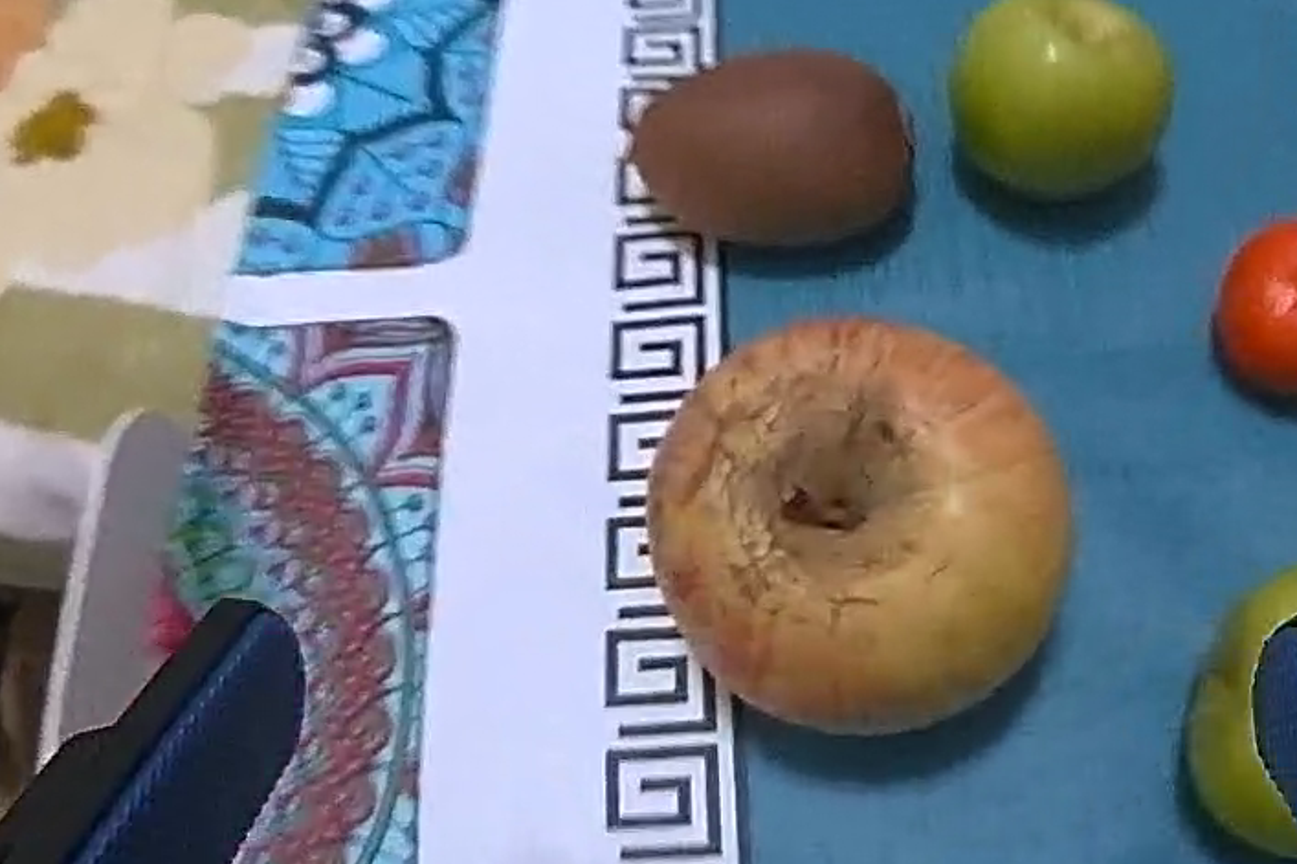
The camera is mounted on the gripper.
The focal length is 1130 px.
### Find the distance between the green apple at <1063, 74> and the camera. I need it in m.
Looks like 0.241 m.

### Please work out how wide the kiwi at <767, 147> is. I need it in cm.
About 4.5 cm across.

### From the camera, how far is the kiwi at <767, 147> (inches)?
About 9.8 in from the camera.

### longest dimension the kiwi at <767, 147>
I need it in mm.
Roughly 64 mm.

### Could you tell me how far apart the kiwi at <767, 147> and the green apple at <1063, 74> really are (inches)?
My estimate is 2.7 in.

